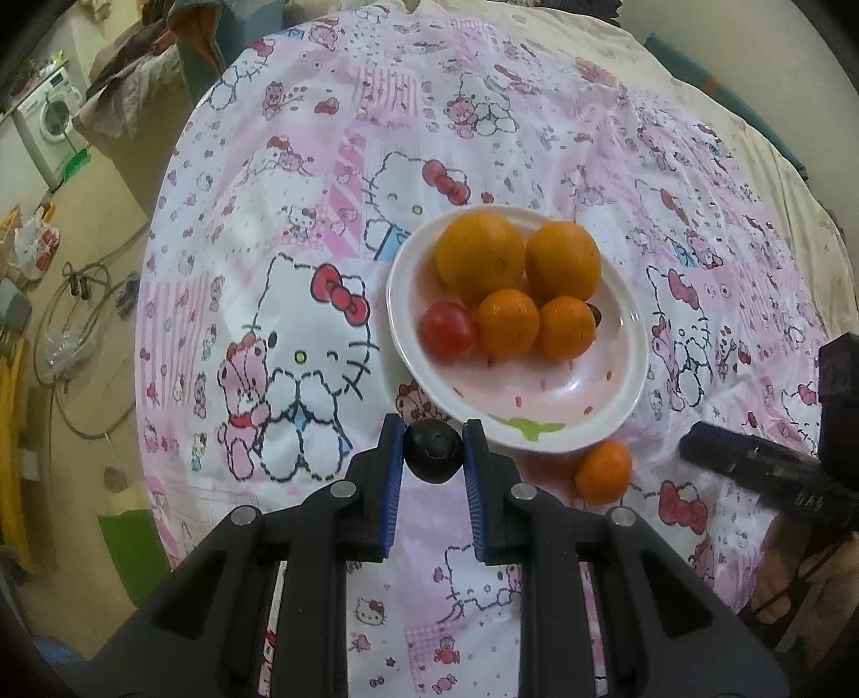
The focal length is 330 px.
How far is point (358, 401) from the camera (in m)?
0.185
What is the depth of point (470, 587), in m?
0.152
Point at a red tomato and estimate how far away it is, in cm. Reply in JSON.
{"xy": [445, 331], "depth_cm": 19.6}
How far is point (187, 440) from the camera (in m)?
0.164
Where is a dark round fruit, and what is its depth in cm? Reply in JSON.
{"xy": [430, 442], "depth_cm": 10.5}
